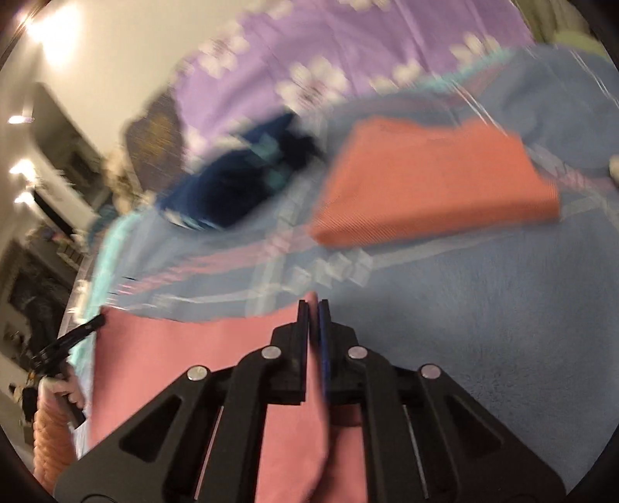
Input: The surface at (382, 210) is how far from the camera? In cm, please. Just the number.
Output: 15.7
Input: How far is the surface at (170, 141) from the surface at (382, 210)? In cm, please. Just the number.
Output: 110.6
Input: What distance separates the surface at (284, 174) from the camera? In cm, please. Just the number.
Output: 31.5
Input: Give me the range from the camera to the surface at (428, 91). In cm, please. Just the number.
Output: 37.3
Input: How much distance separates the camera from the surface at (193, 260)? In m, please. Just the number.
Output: 0.287
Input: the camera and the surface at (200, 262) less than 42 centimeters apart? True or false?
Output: True
